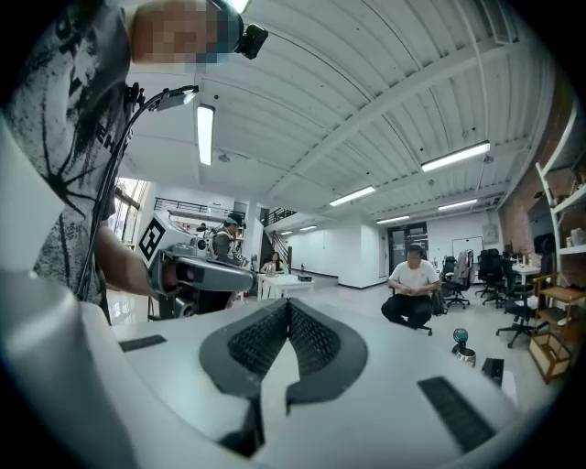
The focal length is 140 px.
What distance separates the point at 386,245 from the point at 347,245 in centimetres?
227.0

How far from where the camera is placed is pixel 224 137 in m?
1.894

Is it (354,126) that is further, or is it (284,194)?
(284,194)

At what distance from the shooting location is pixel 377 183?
2.945m

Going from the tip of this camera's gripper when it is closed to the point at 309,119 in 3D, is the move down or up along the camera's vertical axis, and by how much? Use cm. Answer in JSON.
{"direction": "up", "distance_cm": 158.3}

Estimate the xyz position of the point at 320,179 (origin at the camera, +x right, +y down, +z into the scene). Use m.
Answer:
(0.686, -1.223, 3.076)

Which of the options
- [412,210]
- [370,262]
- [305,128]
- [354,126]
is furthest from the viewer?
[370,262]

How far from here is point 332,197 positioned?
391.0 centimetres

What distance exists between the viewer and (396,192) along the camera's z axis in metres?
3.203

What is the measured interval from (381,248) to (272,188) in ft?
16.560

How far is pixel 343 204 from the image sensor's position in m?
3.903

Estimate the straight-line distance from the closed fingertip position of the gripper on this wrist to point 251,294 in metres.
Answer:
3.738

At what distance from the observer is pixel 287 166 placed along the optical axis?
2.676 metres

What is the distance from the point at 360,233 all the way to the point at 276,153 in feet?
12.773

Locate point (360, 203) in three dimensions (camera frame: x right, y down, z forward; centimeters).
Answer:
(222.9, -89.2, 416.0)

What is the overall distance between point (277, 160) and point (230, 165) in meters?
1.050

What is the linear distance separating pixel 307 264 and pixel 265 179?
4.124 metres

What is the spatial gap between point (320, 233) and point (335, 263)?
1.497 m

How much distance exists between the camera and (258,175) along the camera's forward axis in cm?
304.8

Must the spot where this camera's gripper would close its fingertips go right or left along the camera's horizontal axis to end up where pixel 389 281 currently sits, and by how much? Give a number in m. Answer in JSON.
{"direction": "right", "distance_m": 1.396}

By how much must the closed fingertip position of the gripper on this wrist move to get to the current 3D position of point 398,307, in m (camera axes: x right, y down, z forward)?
(1.367, 0.914, 1.251)

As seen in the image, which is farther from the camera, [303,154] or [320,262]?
[320,262]

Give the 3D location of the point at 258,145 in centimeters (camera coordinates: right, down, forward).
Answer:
(-56.3, -147.5, 210.6)

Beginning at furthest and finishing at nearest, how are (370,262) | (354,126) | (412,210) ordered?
1. (370,262)
2. (412,210)
3. (354,126)

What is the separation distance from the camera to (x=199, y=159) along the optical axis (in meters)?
2.225

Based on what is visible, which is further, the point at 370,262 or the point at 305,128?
the point at 370,262

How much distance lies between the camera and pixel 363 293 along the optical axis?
3803 millimetres
